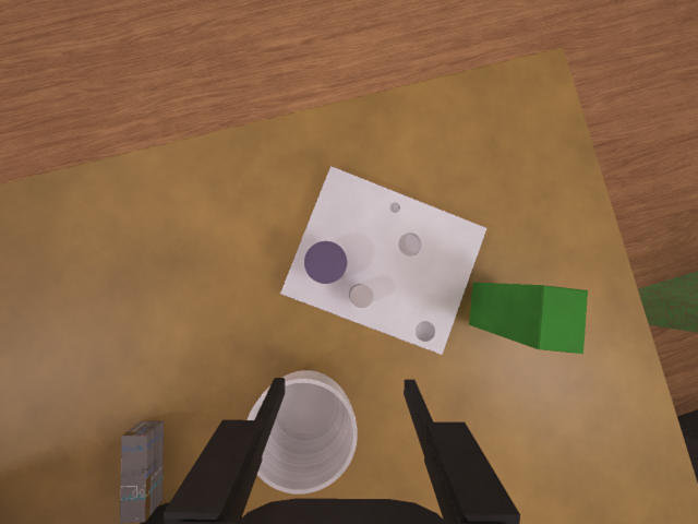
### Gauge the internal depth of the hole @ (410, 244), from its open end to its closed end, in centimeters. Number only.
0.7

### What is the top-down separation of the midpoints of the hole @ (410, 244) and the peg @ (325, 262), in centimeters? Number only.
7.7

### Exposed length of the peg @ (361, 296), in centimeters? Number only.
1.9

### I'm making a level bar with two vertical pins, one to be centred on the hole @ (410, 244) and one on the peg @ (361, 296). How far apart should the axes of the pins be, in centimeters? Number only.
6.4

